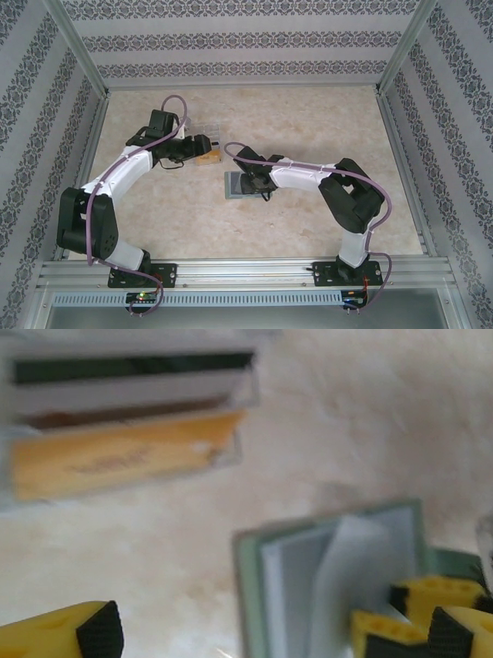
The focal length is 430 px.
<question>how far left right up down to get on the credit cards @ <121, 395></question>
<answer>Left: 54 mm, up: 29 mm.</answer>
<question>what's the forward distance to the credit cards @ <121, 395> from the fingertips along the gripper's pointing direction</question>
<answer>77 mm.</answer>
